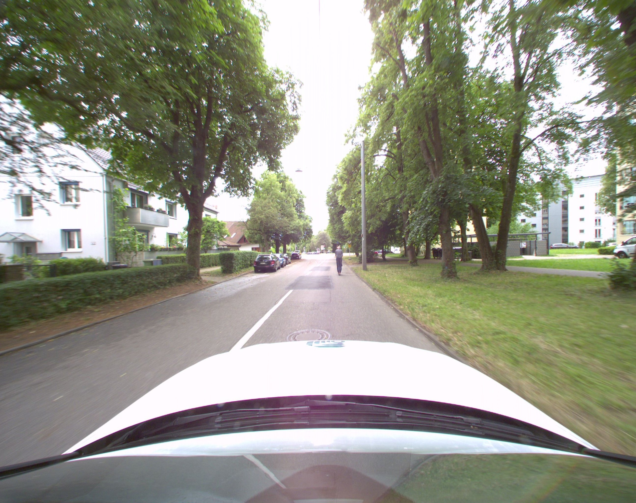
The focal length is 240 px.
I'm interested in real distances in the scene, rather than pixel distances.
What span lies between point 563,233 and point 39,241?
89548 millimetres

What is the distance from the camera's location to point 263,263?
18.6 metres

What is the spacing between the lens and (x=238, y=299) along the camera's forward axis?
319 inches

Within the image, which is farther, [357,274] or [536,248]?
[536,248]

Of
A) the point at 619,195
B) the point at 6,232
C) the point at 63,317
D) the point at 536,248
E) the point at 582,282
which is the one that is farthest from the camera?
the point at 536,248

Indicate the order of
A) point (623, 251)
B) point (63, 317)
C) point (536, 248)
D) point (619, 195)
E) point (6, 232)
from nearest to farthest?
1. point (63, 317)
2. point (619, 195)
3. point (6, 232)
4. point (623, 251)
5. point (536, 248)

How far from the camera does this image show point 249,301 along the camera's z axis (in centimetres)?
756

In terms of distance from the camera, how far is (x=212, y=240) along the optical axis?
88.4 ft

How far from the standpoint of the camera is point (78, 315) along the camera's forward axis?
582 centimetres

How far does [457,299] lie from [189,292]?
9.64 metres

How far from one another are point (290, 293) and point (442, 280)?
6.19 meters

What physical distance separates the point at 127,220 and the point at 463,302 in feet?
62.8

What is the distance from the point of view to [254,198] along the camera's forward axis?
1734cm

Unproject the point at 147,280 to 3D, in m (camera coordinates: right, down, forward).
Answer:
(-6.42, 1.09, 8.72)

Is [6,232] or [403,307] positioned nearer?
[403,307]

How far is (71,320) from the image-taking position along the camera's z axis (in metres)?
5.44

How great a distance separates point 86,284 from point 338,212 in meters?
29.0

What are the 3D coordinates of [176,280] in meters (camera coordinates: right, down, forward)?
(-6.50, 1.32, 10.61)

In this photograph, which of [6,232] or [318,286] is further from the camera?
[6,232]

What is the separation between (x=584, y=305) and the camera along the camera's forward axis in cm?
575

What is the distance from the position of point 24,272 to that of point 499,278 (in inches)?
736

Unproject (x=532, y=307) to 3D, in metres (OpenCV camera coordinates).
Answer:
(4.80, 1.29, 5.44)

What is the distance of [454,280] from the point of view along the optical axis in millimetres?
9741
